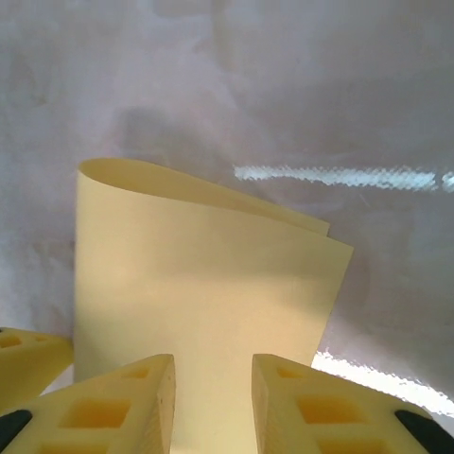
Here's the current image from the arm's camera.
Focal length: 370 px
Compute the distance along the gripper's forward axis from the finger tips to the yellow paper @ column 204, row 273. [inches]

About 1.1 in, forward only.

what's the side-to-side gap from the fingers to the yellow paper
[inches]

Maybe 0.1 in to the left.

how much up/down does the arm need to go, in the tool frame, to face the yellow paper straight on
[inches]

Nudge it 0.5 in up.

